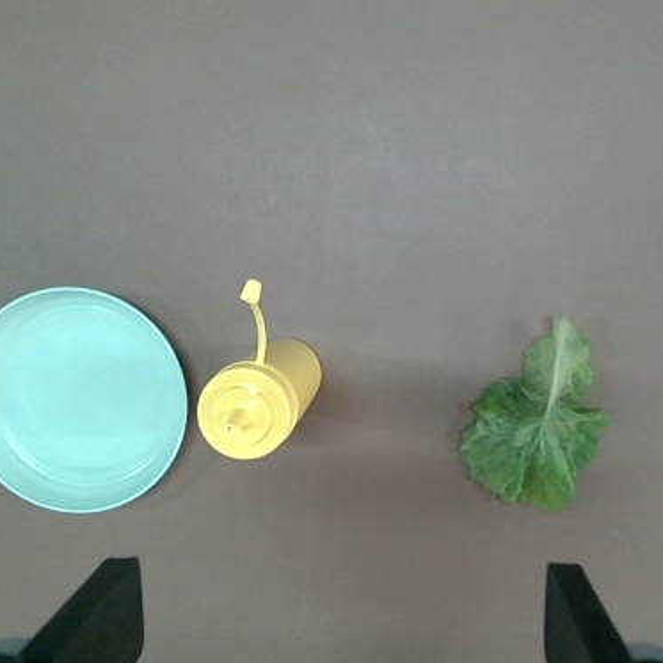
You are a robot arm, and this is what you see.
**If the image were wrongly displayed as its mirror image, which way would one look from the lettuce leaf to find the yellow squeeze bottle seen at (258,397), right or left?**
right

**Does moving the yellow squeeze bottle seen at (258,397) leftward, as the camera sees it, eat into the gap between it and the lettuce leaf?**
no

